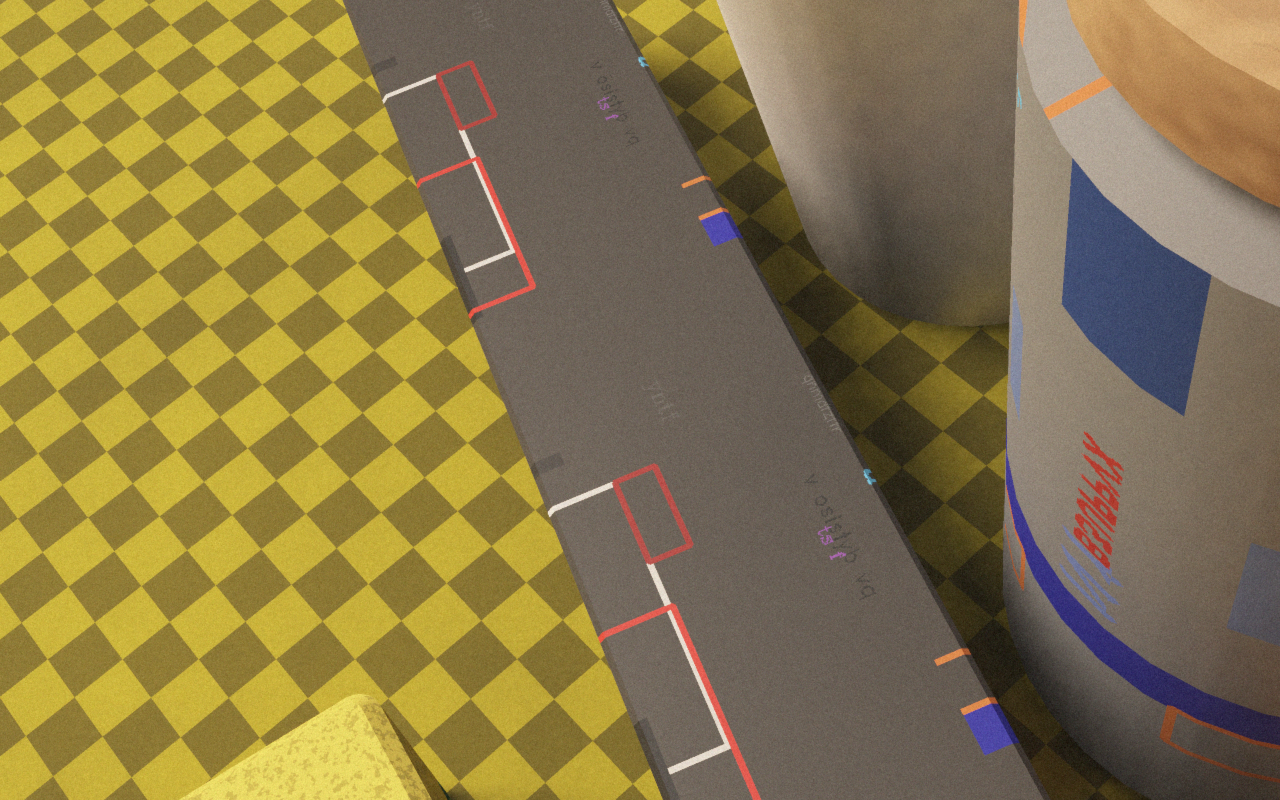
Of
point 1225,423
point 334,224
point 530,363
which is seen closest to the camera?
point 1225,423

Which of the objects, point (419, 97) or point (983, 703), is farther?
point (419, 97)

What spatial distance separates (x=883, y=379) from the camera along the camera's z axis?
25.8 cm

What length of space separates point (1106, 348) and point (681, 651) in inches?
2.49

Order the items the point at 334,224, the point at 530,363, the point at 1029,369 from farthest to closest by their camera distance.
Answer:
the point at 334,224 → the point at 530,363 → the point at 1029,369

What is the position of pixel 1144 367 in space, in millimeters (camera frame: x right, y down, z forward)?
(43, -3, 141)

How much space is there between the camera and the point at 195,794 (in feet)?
0.66

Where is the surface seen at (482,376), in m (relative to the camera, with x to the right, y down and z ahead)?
(-0.026, -0.004, 0.271)

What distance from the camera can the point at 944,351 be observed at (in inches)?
10.18

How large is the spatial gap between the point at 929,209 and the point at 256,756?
0.12 meters

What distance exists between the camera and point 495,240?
22.2 centimetres

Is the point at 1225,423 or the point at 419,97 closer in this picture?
the point at 1225,423

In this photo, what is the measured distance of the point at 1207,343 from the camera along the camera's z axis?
0.13 metres

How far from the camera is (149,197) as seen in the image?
1.002ft

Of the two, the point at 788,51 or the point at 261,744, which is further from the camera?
the point at 261,744

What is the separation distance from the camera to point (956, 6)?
0.621 ft

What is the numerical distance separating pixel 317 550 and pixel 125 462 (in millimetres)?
40

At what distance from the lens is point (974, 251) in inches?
9.41

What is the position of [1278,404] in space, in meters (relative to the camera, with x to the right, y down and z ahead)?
(0.050, 0.000, 0.131)

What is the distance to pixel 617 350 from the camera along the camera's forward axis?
209 millimetres

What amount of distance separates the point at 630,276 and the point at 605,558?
41 mm

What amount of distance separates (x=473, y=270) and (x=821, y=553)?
6.3 centimetres

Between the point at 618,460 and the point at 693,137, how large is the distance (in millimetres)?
106
